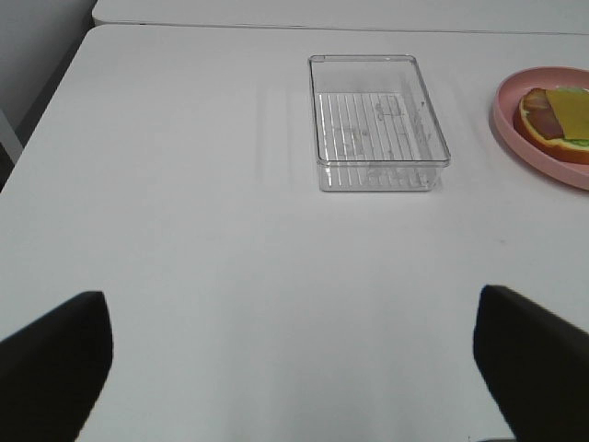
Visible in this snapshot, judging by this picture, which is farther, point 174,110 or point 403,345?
point 174,110

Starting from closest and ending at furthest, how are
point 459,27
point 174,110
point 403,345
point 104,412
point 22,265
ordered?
point 104,412 → point 403,345 → point 22,265 → point 174,110 → point 459,27

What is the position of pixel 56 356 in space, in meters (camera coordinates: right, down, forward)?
(-0.049, 0.032, 0.095)

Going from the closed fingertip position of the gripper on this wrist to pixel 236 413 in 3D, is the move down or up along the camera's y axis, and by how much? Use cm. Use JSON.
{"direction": "down", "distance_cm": 12.4}

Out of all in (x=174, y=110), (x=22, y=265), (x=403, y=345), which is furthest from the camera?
(x=174, y=110)

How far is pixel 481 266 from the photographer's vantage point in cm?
42.4

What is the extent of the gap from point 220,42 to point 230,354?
0.472 meters

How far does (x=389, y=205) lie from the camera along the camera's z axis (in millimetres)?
472

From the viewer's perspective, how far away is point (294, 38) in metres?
0.684

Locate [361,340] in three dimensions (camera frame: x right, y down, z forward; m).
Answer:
(0.056, 0.114, 0.373)

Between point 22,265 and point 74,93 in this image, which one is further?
point 74,93

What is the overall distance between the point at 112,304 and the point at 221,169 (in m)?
0.180

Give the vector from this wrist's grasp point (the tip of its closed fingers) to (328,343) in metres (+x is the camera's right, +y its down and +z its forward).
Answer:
(0.029, 0.085, 0.250)

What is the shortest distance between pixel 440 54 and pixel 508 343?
2.066 ft

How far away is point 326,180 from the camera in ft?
1.576

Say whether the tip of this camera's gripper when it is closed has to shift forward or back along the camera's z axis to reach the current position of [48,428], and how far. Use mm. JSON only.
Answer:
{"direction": "back", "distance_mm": 29}

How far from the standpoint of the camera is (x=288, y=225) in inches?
17.75

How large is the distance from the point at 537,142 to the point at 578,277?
0.167m

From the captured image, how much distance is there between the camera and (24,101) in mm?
619

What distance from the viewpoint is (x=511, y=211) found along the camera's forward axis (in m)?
0.470

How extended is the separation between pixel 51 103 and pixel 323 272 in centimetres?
40.6

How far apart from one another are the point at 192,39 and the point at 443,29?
15.07 inches

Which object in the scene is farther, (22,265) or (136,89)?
(136,89)

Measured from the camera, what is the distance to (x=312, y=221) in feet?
1.494

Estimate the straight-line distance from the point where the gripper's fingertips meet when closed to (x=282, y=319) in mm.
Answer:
272

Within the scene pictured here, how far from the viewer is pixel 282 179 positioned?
49.3 centimetres

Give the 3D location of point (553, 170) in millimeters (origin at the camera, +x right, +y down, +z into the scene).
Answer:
(278, -32, 488)
